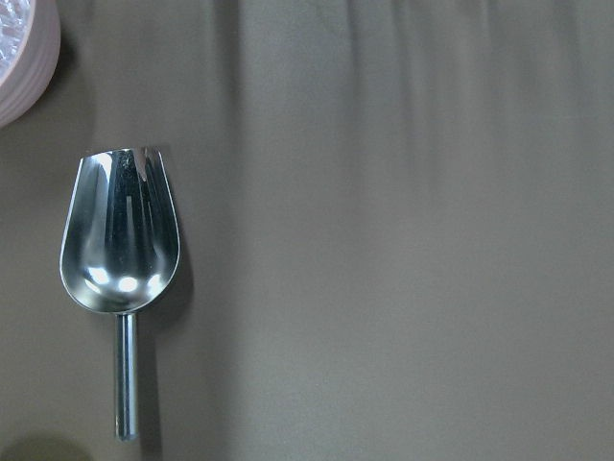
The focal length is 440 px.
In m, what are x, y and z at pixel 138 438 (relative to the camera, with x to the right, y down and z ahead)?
(-0.149, 0.183, 0.388)

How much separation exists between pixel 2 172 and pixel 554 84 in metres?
0.507

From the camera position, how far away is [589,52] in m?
0.402

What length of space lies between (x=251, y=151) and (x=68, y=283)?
186 mm

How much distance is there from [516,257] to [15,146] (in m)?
0.462

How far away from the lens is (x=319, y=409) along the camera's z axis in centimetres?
38.9

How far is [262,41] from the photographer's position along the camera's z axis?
1.328 feet

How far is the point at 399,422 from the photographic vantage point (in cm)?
38.7

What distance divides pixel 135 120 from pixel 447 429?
390 millimetres

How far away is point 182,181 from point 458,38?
0.924ft

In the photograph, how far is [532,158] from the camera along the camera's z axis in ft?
1.304

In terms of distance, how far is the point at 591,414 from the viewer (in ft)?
1.267

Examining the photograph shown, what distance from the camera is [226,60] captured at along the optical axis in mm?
404

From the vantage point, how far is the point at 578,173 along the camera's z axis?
397mm

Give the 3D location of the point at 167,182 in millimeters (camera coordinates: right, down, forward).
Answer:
(-122, -40, 385)

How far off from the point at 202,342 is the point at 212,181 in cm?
14.3

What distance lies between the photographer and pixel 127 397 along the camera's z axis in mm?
337

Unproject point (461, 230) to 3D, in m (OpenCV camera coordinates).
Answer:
(0.137, 0.002, 0.395)
